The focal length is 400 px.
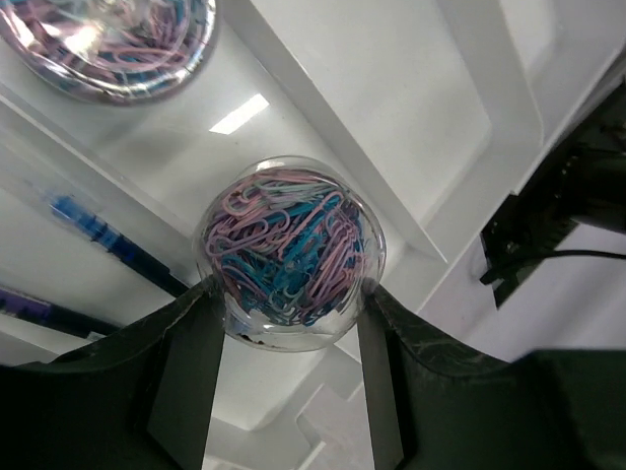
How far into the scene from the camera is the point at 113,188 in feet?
0.532

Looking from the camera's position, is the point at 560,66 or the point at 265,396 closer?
the point at 265,396

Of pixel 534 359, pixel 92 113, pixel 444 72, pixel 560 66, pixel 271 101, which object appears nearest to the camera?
pixel 534 359

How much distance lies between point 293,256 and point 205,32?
7.3 cm

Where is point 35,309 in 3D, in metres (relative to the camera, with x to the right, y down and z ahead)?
(-0.111, 0.030, 0.155)

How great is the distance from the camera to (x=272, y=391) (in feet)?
0.802

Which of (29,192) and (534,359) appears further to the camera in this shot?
(29,192)

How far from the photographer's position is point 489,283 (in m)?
0.341

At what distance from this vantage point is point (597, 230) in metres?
0.430

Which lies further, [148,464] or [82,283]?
[82,283]

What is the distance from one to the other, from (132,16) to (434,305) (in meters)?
0.276

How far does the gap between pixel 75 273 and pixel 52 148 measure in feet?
0.169

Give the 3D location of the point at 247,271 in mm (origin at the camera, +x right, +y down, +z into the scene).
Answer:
(-20, 11, 122)

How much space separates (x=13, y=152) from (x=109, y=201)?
0.036 m

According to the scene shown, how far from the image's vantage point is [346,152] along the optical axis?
205 millimetres

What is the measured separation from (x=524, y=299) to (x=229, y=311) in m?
0.360

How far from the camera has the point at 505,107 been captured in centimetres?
25.3

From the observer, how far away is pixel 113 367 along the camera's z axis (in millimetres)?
63

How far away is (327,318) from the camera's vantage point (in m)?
0.128

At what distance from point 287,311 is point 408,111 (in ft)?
0.522

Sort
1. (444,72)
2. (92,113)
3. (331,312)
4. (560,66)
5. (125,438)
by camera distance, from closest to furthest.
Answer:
1. (125,438)
2. (331,312)
3. (92,113)
4. (444,72)
5. (560,66)

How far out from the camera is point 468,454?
4.4 centimetres

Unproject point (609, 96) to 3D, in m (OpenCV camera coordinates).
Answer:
(0.263, -0.122, 0.355)
